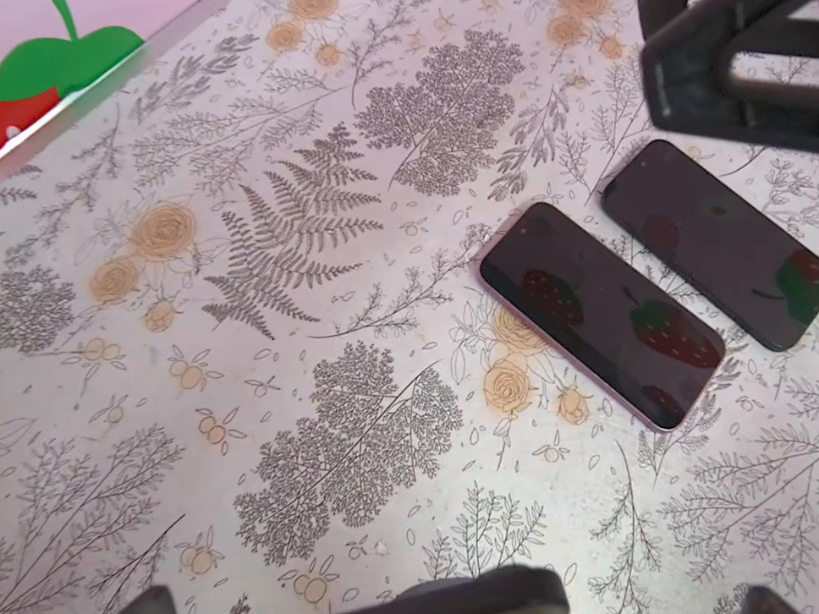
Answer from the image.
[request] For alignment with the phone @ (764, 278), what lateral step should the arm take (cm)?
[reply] 18.2 cm to the right
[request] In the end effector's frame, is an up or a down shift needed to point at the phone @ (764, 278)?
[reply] down
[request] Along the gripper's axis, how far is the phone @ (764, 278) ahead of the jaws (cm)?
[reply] 24.7 cm
